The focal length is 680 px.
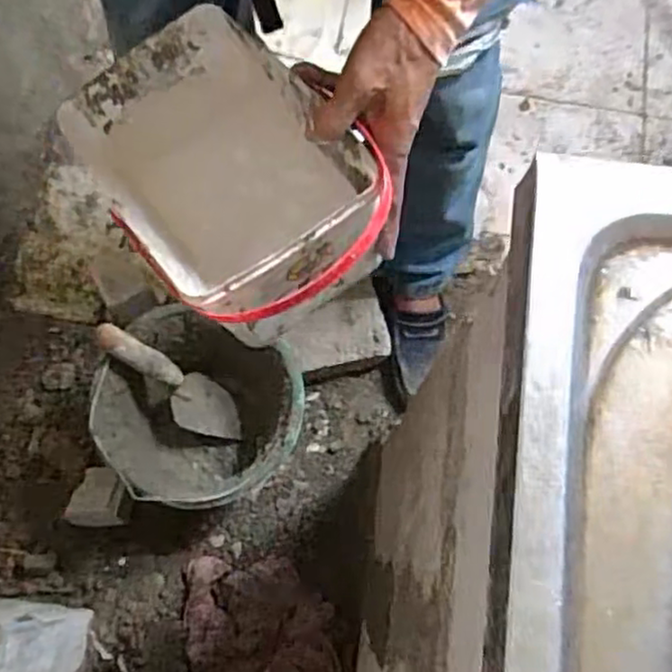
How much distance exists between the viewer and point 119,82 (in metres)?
0.57

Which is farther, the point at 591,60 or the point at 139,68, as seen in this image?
the point at 591,60

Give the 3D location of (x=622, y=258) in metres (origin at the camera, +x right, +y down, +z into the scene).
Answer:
(0.106, -0.029, 0.251)

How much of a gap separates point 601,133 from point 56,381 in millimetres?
1065

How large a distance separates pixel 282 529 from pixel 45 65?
0.89 meters

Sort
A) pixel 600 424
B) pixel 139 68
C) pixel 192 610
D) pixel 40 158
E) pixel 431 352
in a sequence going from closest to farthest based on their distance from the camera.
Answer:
pixel 600 424, pixel 139 68, pixel 192 610, pixel 431 352, pixel 40 158

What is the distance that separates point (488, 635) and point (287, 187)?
18.37 inches

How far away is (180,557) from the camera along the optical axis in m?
0.98

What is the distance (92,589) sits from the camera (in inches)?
37.94

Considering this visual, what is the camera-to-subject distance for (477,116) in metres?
0.77

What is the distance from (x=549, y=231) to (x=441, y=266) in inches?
31.92

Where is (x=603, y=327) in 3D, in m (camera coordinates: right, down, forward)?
(0.097, -0.003, 0.246)

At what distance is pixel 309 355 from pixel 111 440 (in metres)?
0.34

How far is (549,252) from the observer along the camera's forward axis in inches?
9.66

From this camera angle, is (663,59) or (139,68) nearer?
(139,68)

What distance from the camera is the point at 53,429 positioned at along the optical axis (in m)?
1.03

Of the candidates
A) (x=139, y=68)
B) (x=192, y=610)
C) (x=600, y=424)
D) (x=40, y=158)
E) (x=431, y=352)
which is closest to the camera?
(x=600, y=424)

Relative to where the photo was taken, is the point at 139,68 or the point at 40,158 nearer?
the point at 139,68

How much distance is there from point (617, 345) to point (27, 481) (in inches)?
37.40

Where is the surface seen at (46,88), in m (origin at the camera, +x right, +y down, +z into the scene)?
(-0.514, -0.439, 1.203)

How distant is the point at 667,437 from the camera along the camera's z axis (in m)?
0.24

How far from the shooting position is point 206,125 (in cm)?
61.0

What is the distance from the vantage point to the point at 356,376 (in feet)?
3.59
